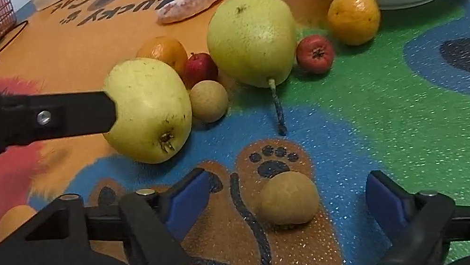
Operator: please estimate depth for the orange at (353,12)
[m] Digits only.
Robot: 0.236
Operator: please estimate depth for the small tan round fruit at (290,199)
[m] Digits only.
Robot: 0.153
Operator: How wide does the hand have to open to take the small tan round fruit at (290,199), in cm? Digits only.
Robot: 2.7
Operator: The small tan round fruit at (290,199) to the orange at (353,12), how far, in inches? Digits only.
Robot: 5.5
